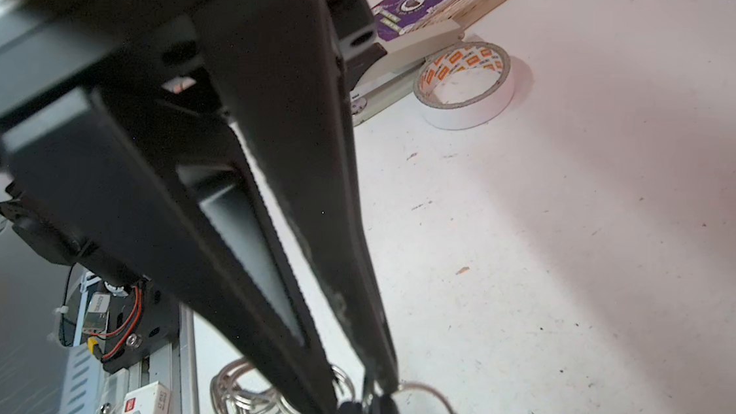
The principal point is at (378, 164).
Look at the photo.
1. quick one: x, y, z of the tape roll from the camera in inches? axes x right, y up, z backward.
(3.9, 3.0, -16.2)
